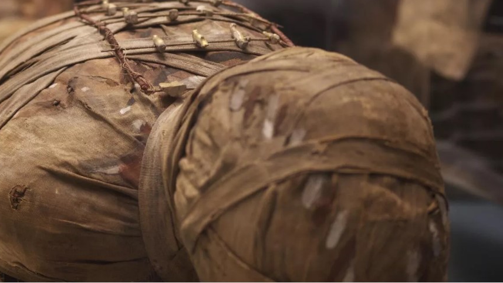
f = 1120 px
Find the distance between the brown cord at (118, 52) and the camera.
A. 64.1 cm B. 107.9 cm
Answer:
B
how far away is the spot at (84, 181) from the camera in this shot
A. 11.8 cm B. 48.9 cm C. 99.8 cm D. 24.0 cm
Answer:
C
What depth would a depth sensor at the camera report for the spot at (142, 231)?
A. 49.5 cm B. 99.0 cm
Answer:
B
Need depth of the spot at (72, 115) from the camera.
A. 176.6 cm B. 103.2 cm
Answer:
B
What's the depth to the spot at (4, 220)?
A. 26.8 cm B. 102.2 cm C. 52.3 cm D. 13.7 cm
Answer:
B
Distance from the spot at (4, 220) to the brown cord at (118, 52)?
A. 19.3 cm B. 41.0 cm
Answer:
A
